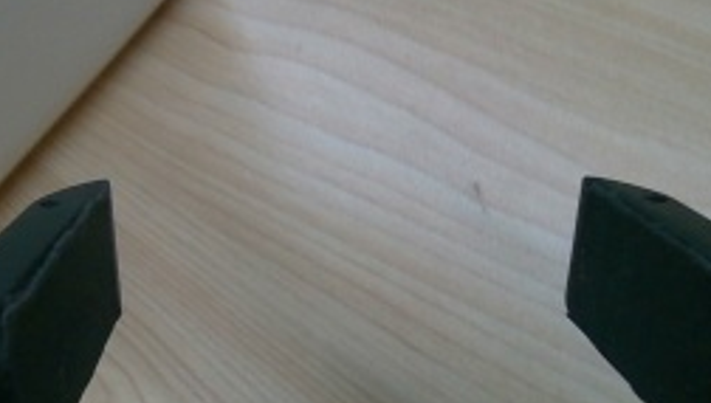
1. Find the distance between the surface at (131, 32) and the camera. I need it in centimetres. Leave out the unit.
20.3
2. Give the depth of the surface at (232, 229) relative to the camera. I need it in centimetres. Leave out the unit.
18.0
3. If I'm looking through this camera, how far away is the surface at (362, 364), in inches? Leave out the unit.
6.4
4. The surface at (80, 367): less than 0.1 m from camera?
Yep.
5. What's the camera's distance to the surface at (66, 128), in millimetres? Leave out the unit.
200
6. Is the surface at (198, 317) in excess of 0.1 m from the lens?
Yep.
